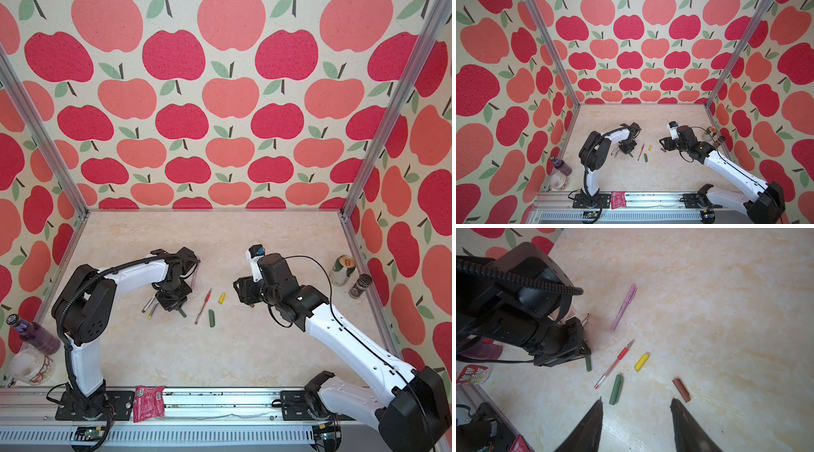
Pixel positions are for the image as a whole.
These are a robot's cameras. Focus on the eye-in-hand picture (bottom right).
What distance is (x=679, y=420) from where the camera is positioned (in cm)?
6.8

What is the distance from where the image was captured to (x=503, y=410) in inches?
14.24

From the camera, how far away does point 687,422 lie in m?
0.065

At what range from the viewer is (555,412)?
310 millimetres

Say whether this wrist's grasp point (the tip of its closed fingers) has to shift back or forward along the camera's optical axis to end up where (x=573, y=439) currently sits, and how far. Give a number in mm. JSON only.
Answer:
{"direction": "back", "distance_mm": 33}

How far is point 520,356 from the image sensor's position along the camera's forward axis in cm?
41.3

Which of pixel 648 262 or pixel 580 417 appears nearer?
pixel 580 417

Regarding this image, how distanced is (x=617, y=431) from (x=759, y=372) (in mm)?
281

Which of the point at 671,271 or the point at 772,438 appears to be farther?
the point at 671,271

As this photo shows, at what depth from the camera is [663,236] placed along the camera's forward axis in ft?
1.267

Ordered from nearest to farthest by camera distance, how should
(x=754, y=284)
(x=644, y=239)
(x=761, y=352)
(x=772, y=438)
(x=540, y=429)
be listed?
(x=772, y=438) < (x=761, y=352) < (x=754, y=284) < (x=540, y=429) < (x=644, y=239)

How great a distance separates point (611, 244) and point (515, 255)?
391 millimetres

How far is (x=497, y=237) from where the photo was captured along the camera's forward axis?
0.471 m

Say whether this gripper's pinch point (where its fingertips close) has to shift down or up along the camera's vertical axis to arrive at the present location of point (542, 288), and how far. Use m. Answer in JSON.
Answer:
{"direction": "up", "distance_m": 0.098}

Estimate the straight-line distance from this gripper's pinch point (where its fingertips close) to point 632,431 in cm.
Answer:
19.8

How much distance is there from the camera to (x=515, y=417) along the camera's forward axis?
34.1 centimetres

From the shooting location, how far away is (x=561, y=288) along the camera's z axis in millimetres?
152

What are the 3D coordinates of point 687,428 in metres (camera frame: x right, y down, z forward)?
(0.025, 0.043, 0.062)

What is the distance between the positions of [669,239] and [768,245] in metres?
0.231

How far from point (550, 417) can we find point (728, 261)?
558 millimetres

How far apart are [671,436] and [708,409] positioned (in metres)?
0.082

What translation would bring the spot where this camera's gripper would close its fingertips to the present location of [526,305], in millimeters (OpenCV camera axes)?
(-132, -83, 55)

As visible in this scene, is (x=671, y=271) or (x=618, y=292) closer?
(x=671, y=271)

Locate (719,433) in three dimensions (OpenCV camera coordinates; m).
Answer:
(0.136, 0.154, 0.207)

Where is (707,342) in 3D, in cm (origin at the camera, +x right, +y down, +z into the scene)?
(14.4, 1.5, 25.5)

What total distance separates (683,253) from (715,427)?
0.377 metres

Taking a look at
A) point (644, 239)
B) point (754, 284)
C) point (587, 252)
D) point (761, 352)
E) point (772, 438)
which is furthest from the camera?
point (587, 252)
